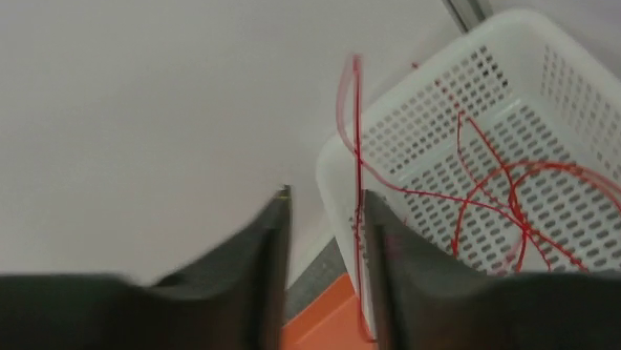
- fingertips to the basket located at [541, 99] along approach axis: 8.8 inches.
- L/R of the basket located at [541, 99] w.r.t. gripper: Right.
